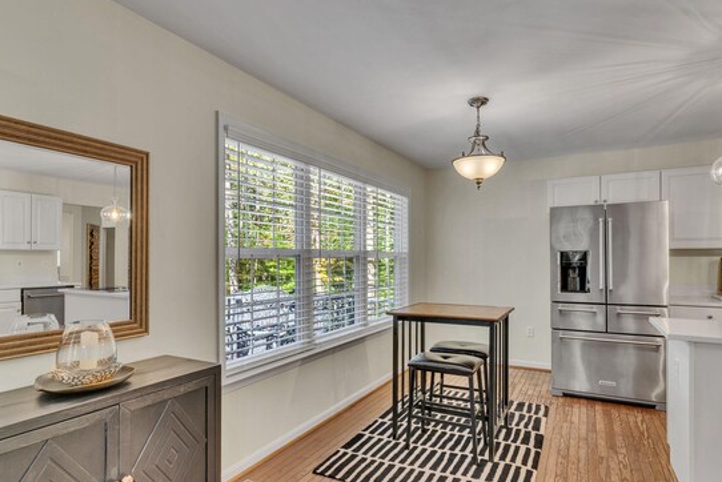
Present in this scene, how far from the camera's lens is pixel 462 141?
4.20m

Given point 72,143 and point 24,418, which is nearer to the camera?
point 24,418

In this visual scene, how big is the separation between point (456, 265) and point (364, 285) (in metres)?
1.80

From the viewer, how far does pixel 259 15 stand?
205 cm

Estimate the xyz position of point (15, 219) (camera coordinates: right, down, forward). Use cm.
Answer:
(-131, -8, 161)

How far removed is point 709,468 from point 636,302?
1877mm

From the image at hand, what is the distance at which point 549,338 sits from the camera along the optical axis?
4.81 m

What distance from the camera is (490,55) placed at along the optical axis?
7.88 feet

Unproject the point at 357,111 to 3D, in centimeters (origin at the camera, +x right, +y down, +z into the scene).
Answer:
(-2, -103, 335)

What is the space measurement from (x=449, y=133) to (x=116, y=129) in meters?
2.82

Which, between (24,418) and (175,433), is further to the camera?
(175,433)

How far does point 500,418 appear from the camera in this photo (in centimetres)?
323

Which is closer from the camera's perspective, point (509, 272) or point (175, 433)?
point (175, 433)

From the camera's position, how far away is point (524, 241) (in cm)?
498

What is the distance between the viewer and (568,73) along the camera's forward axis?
8.65 feet

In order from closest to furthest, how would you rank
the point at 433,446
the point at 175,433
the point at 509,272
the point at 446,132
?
1. the point at 175,433
2. the point at 433,446
3. the point at 446,132
4. the point at 509,272

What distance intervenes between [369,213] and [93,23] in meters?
2.77

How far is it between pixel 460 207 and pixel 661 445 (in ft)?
10.7

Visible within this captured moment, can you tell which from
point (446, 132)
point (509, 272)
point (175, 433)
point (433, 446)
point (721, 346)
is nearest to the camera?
point (175, 433)

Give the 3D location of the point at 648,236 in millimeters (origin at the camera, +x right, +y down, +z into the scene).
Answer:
(2577, -39, 3694)

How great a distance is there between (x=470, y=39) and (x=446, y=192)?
3.35 meters

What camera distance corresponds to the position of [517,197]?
16.5ft

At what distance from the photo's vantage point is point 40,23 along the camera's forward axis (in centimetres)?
172
